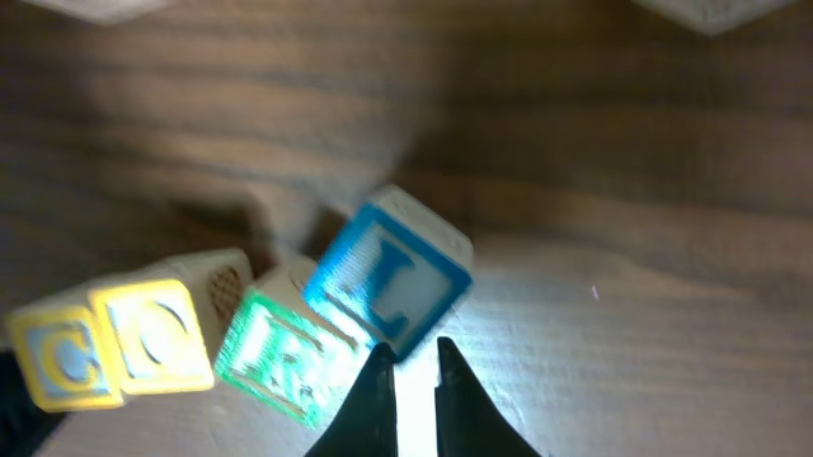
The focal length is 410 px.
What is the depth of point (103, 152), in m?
0.132
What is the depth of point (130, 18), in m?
0.122
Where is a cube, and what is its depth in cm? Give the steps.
Pixel: (288, 357)
Edge pixels: (242, 306), (352, 366)
Size in the image = sqrt((352 - 242)^2 + (366 - 306)^2) = 125 px
Physical size: about 3.1 cm
Depth = focal length * physical size / size in the image = 410 * 3.1 / 125 = 10.2 cm
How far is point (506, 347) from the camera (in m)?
0.124
